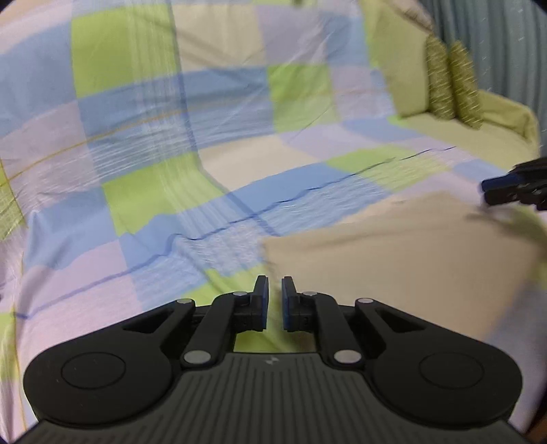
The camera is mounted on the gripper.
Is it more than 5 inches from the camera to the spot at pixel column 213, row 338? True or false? False
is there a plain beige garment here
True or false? True
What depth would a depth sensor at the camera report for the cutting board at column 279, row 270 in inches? I don't see the cutting board anywhere in the frame.
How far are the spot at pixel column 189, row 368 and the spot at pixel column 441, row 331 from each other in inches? Straight line: 2.9 inches.
